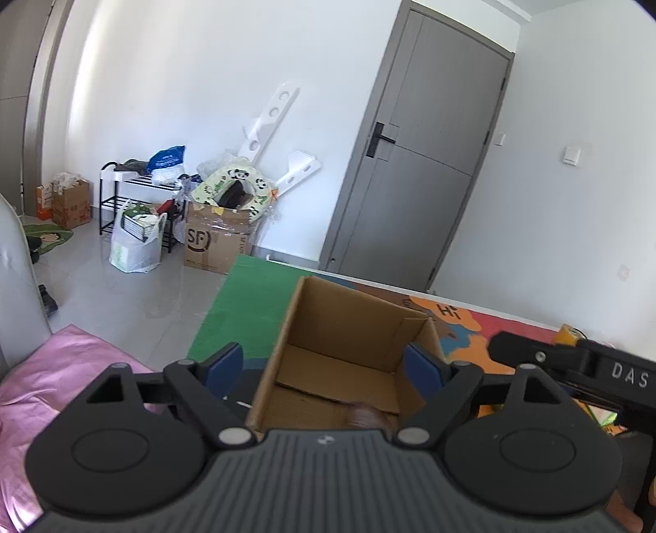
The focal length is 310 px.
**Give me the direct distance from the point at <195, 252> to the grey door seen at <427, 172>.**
It's about 1.53 metres.

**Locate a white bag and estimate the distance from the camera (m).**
<135, 242>, 1.45 metres

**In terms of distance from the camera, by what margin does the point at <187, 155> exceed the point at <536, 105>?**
The point at <187, 155> is farther by 0.48 metres.

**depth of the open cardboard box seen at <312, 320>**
Somewhere near 0.35 metres.

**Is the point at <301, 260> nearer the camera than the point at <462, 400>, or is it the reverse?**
Going with the point at <462, 400>.

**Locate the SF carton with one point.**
<213, 242>

